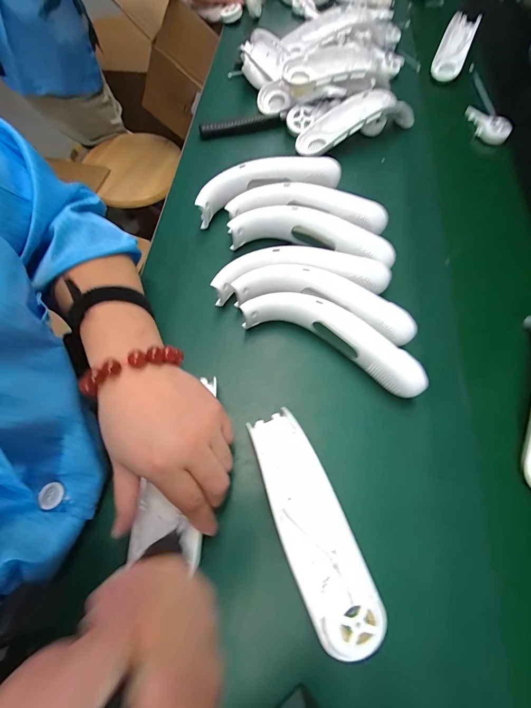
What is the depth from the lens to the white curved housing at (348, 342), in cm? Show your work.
Edge pixels: (243, 303), (428, 385)
Actual size across the line of sight ≈ 21.8 cm
Size in the image = √((428 − 243)² + (385 − 303)²) = 202 px
Focal length ≈ 330 px
Distance from the camera = focal length × actual size ÷ size in the image = 330 × 21.8 ÷ 202 = 35.6 cm
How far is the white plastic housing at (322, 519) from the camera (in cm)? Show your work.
Edge pixels: (268, 420), (364, 660)
Actual size across the line of sight ≈ 22.2 cm
Size in the image = √((364 − 268)² + (660 − 420)²) = 258 px
Distance from the camera = focal length × actual size ÷ size in the image = 330 × 22.2 ÷ 258 = 28.4 cm
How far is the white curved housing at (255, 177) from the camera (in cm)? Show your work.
Edge pixels: (195, 205), (335, 160)
Actual size across the line of sight ≈ 20.0 cm
Size in the image = √((335 − 195)² + (205 − 160)²) = 147 px
Distance from the camera = focal length × actual size ÷ size in the image = 330 × 20.0 ÷ 147 = 44.9 cm
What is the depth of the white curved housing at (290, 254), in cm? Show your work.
Edge pixels: (210, 285), (391, 271)
Actual size across the line of sight ≈ 21.3 cm
Size in the image = √((391 − 210)² + (285 − 271)²) = 182 px
Distance from the camera = focal length × actual size ÷ size in the image = 330 × 21.3 ÷ 182 = 38.6 cm
